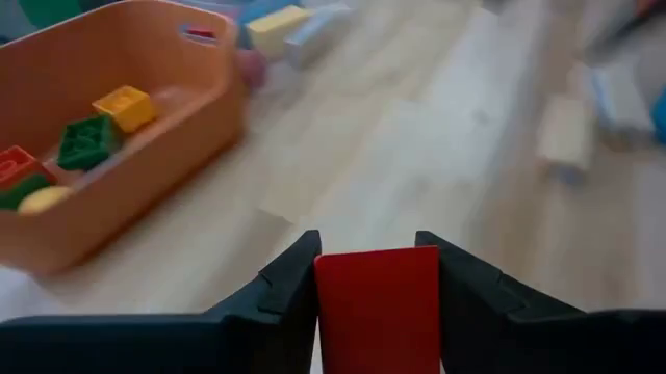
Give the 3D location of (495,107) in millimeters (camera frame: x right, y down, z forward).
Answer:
(130, -67, 272)

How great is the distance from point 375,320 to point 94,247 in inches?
7.98

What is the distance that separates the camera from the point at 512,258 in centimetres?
18.5

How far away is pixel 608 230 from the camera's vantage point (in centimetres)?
19.1

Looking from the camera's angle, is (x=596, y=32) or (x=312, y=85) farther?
(x=596, y=32)

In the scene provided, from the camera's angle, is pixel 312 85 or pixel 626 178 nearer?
pixel 626 178

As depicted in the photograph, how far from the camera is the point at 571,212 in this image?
0.659ft

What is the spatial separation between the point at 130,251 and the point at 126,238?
0.041 ft

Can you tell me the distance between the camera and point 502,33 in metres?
0.352

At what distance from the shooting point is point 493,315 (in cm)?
6.1

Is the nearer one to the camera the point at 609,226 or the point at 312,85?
the point at 609,226

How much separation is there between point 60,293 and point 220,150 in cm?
13.3

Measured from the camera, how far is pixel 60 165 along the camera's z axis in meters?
0.232

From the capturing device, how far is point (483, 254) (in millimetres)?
188

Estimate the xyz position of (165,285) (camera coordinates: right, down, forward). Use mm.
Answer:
(-97, 54, 191)

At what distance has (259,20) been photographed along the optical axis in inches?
13.12

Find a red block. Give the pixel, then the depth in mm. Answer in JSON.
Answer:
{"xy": [379, 305], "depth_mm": 78}

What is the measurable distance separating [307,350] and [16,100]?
0.298 meters
